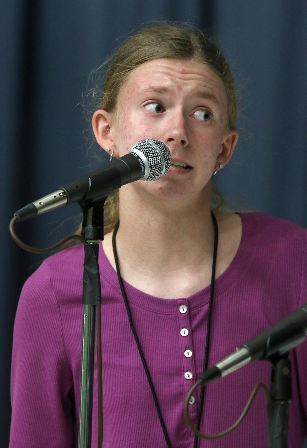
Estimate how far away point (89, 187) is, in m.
4.676
